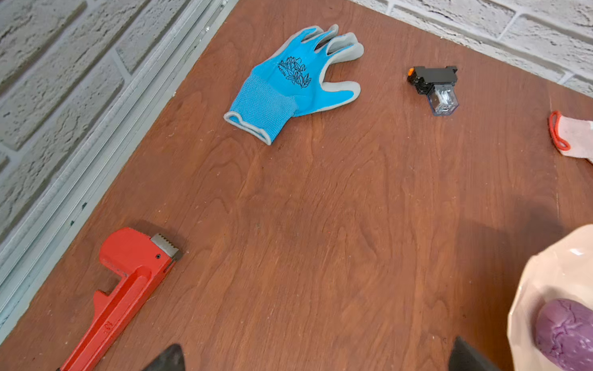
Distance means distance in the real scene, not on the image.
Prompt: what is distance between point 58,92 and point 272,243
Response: 10.6 inches

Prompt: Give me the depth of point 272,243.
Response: 11.3 inches

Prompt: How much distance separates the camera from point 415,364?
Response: 9.7 inches

